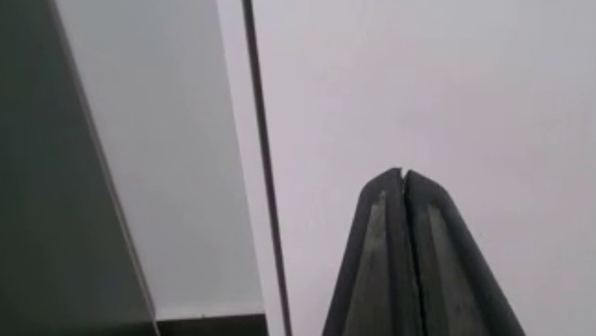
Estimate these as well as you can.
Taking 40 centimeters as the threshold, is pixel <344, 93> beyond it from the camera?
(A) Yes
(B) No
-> B
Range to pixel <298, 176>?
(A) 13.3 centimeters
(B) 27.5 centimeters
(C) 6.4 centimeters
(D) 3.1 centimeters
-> B
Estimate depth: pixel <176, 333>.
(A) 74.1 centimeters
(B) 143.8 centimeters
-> A
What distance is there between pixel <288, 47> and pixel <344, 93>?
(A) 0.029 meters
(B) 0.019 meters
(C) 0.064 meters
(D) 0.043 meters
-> A
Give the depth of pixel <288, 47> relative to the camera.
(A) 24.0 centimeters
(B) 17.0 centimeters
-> A
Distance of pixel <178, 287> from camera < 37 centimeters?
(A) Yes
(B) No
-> B
